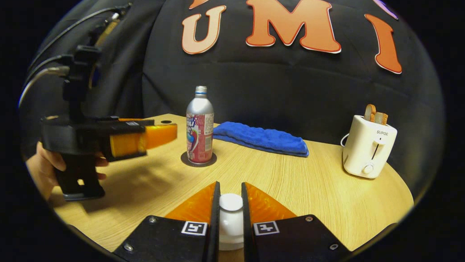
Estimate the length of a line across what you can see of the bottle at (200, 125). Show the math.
Real size ≈ 5.8 cm
Edge pixels: (186, 125), (213, 125)
Size in pixels = 213 - 186 = 27 px
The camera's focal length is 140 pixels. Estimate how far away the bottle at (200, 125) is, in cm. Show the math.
Depth = focal length · real size / size in pixels = 140 · 5.8 / 27 = 30.1 cm
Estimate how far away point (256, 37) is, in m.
0.482
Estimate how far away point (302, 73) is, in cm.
44.2
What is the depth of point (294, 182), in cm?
26.5
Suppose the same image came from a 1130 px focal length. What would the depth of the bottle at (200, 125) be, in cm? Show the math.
Depth = focal length · real size / size in pixels = 1130 · 5.8 / 27 = 242.7 cm
